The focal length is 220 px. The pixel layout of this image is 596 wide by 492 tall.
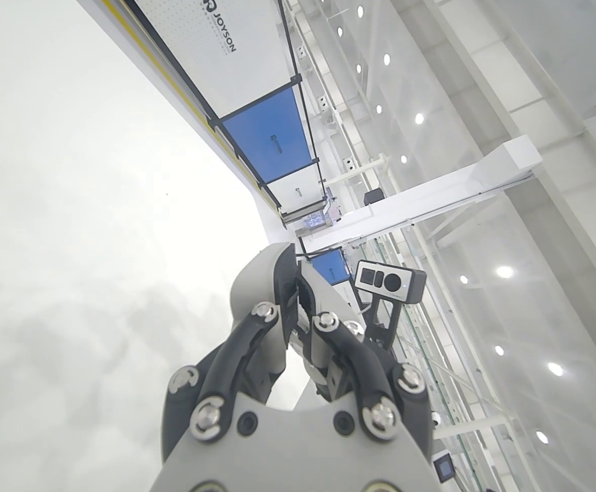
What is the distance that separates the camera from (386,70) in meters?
4.26

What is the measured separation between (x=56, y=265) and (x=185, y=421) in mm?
161

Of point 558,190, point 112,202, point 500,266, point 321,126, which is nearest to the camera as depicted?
point 112,202

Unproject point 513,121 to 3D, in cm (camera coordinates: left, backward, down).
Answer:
(-252.3, -274.8, -145.4)

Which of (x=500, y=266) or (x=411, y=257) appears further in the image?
(x=411, y=257)

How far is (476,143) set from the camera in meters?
3.27

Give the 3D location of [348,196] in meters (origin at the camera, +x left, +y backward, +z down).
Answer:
(-1.022, -4.630, -0.982)

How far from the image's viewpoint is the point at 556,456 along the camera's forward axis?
3143mm

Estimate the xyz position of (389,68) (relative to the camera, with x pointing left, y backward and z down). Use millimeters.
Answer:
(-1632, -4190, -3155)

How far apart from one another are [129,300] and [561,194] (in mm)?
3693

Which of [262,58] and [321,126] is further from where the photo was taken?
[321,126]

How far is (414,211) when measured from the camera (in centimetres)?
303.1

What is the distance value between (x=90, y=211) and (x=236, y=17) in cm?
180.4

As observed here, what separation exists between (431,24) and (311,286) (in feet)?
16.87

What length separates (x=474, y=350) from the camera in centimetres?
403.1

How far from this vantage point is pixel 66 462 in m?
0.12

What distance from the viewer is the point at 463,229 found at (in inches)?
149.36

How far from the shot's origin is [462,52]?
10.231 ft

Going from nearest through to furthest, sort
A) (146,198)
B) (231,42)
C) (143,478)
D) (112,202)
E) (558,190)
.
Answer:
1. (143,478)
2. (112,202)
3. (146,198)
4. (231,42)
5. (558,190)

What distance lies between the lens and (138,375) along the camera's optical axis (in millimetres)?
174

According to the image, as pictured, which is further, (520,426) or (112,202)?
(520,426)

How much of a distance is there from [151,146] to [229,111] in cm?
182.9

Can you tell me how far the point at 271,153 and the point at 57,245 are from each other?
7.759 ft
